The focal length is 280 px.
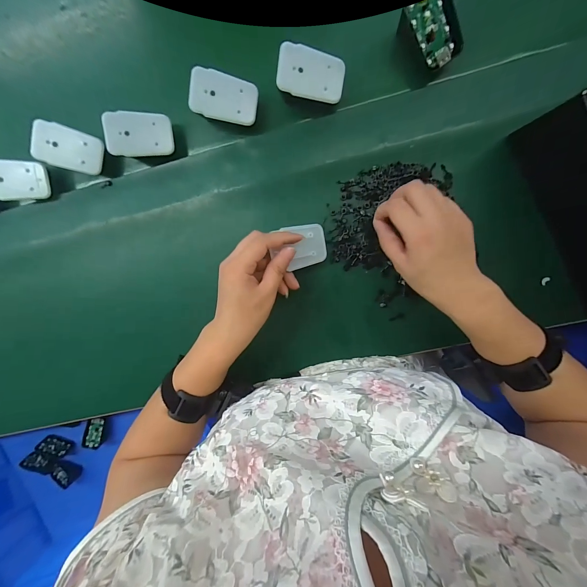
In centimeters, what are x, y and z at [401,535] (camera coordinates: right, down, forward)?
(5.2, 11.7, 13.5)

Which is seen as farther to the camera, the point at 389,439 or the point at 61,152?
the point at 61,152

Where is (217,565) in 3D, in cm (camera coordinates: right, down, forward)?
(-4.2, 15.0, 15.4)

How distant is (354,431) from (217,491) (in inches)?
4.06

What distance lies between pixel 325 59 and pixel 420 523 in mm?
383

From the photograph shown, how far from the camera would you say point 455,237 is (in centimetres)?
25.7

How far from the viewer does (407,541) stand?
0.433ft

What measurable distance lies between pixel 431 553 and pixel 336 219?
0.291 metres

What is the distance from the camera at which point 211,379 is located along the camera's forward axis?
287mm

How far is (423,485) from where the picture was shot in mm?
170

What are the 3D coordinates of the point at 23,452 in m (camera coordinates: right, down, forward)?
(-0.676, 0.397, 0.699)

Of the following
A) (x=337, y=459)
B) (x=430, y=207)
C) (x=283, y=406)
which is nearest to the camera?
(x=337, y=459)

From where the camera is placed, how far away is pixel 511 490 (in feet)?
0.545

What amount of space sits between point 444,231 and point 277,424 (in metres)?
0.220

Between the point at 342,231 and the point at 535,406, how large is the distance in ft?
0.898

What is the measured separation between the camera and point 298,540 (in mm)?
149

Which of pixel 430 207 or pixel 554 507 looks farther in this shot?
pixel 430 207

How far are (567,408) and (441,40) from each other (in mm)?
383

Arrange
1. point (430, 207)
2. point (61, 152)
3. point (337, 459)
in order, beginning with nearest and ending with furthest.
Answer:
point (337, 459) < point (430, 207) < point (61, 152)

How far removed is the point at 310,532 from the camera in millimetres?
147

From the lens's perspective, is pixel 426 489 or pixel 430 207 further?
pixel 430 207

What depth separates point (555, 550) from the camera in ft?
0.466

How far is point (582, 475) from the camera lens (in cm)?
16.5
